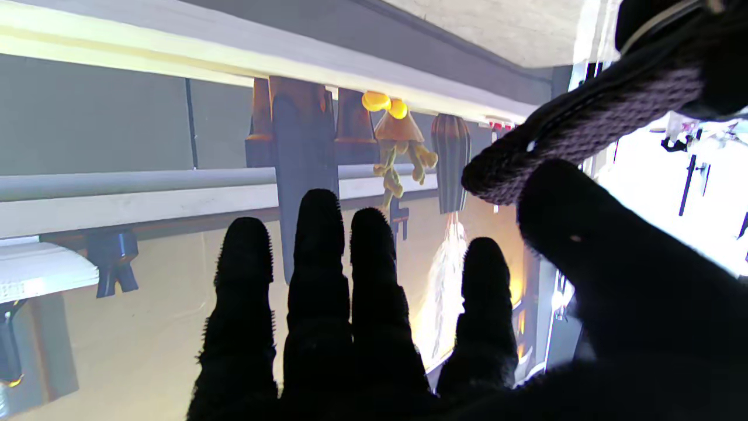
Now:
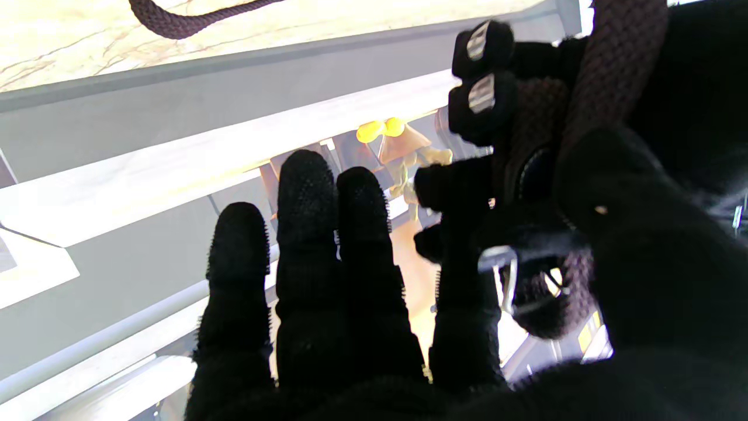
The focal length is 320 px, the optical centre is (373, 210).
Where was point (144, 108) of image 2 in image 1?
out of view
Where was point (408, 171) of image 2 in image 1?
[396, 157]
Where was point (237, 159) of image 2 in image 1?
[234, 58]
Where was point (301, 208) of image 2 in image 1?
moved
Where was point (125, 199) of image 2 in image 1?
[79, 31]
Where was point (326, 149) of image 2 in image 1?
[329, 97]
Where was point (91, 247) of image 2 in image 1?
[6, 66]
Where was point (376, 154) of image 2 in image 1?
[374, 126]
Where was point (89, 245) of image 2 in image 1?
[4, 62]
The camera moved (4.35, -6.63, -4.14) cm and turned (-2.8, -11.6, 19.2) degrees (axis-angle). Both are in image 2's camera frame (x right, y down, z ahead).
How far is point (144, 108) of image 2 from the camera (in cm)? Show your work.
Same point in image 1: out of view, so can't triangulate
Estimated depth ≈ 34.8 cm
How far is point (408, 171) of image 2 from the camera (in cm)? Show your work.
Same point in image 1: (396, 157)
Lens distortion: small
Without the rotation = (396, 157) rotated by (2.8, 11.6, -19.2) degrees = (440, 123)
Parallax in y = 123 − 171 = -48 px
Pixels from centre = 123 − 210 = -87 px
Depth = (focal length × move down − pixels from centre × move ahead) / parallax = (320 × (-6.63) − (-87) × (-4.14)) / (-48) = (-2121.6 − 360.18) / (-48) = -2481.78 / (-48) = 51.7 cm
